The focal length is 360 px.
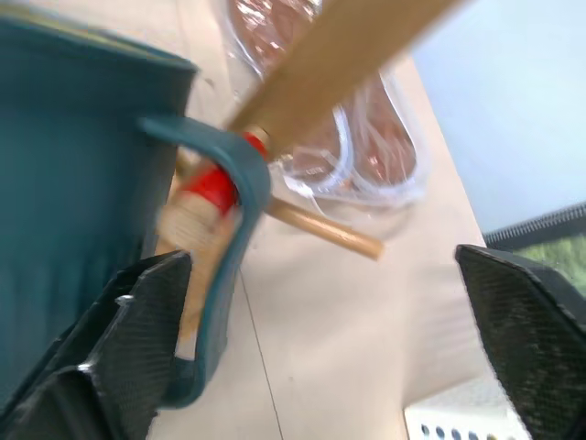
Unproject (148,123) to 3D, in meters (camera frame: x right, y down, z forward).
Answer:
(-0.035, -0.024, 0.089)

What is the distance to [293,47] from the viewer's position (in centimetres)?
9.7

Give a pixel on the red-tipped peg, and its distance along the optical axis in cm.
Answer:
(210, 190), 9.5 cm

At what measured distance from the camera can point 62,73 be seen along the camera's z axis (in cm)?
7.2

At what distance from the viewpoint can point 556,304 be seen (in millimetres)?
63

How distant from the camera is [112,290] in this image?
70mm

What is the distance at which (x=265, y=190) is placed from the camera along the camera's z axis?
95 mm

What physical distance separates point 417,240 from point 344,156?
17.3 centimetres

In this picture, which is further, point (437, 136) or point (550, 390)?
point (437, 136)

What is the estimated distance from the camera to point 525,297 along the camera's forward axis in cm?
7.0

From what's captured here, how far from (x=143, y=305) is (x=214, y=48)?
0.334 metres

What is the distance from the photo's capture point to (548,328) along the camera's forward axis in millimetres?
65

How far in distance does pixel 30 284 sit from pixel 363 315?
291 mm

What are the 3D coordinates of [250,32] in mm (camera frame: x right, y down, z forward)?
(-32, -158, 303)

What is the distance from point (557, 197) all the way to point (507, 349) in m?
0.572

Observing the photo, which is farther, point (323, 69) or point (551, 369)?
point (323, 69)

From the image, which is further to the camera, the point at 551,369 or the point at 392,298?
the point at 392,298

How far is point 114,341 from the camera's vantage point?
61 millimetres
